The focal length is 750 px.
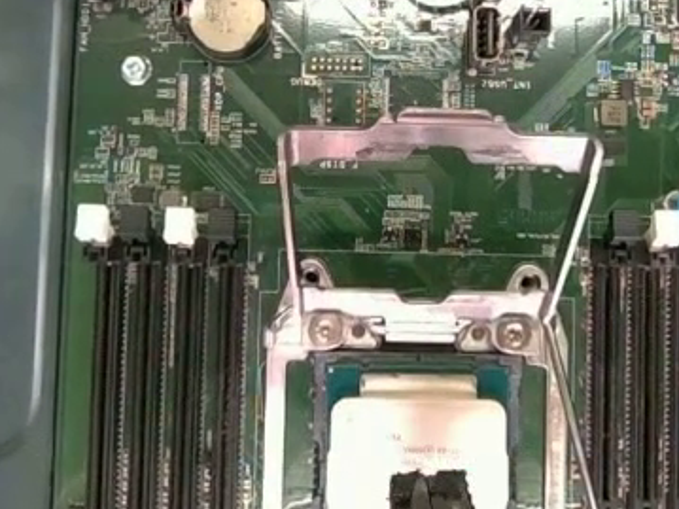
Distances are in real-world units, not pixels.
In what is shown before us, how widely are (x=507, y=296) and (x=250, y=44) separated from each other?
0.090 m

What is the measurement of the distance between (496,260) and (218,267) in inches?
2.76

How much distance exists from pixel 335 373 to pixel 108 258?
2.42 inches

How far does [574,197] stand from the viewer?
18.8 centimetres

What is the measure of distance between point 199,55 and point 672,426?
0.152 metres

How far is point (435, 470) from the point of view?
0.176m

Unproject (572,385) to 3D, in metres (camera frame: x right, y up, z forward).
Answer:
(0.059, -0.033, 0.189)

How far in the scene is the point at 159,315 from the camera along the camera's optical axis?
0.191 metres

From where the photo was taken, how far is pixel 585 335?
0.189m

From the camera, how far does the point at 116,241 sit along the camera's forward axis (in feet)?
0.600

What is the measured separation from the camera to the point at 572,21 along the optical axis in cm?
18.9

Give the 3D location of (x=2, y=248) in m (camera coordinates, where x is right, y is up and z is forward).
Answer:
(-0.074, 0.001, 0.170)

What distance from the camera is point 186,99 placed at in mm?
193

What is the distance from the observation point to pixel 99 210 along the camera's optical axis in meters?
0.177

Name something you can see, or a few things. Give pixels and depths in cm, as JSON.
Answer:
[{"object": "cpu", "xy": [417, 432], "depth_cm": 18.3}]
